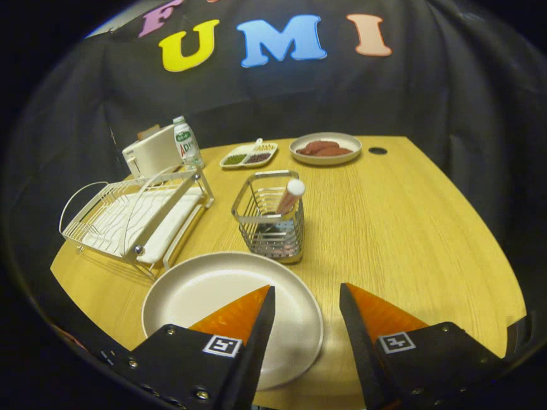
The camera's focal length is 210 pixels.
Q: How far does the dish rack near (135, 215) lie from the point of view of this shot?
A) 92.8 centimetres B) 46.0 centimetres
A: B) 46.0 centimetres
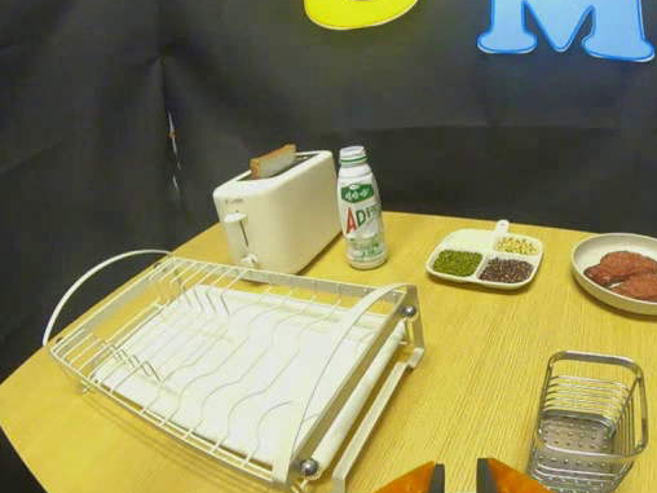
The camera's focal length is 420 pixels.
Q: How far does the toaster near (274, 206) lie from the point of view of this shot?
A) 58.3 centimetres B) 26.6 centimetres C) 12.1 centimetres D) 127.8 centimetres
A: A) 58.3 centimetres
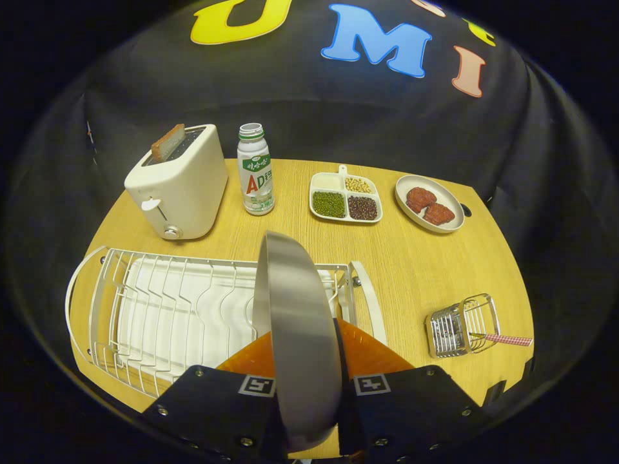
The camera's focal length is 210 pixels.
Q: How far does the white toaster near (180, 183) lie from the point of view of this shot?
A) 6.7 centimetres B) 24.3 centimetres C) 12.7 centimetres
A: B) 24.3 centimetres
